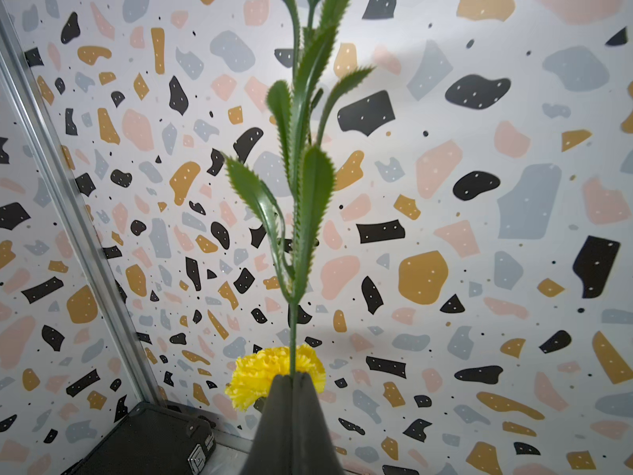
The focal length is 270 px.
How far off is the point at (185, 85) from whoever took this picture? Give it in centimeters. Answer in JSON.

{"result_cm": 33.8}

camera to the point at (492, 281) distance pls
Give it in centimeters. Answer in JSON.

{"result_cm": 30.9}

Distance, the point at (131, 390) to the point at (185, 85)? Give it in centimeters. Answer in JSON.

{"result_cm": 59.4}

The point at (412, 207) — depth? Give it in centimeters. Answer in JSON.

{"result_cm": 30.9}

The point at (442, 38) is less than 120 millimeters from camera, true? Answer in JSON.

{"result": false}

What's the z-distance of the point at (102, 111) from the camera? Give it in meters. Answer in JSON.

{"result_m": 0.386}

